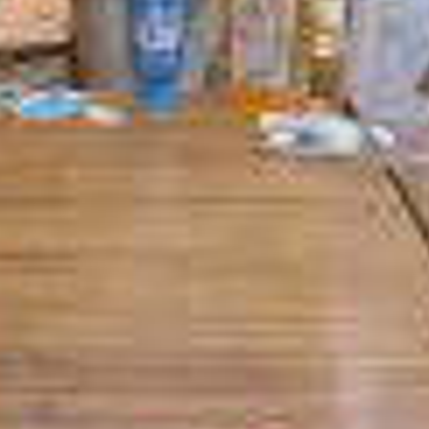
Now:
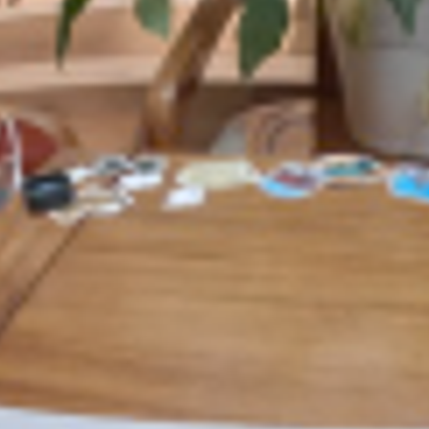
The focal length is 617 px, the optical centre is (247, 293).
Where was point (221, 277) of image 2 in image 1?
out of view
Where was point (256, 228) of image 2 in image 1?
out of view
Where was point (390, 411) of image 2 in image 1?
out of view
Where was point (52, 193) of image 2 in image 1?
out of view
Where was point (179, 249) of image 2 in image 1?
out of view
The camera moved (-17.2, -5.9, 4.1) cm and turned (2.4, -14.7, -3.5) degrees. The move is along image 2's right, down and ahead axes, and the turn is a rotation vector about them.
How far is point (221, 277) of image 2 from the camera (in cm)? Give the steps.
In image 1: out of view, so can't triangulate
Depth by eye ≈ 38.9 cm
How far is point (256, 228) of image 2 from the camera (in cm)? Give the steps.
In image 1: out of view, so can't triangulate
Depth by eye ≈ 43.7 cm
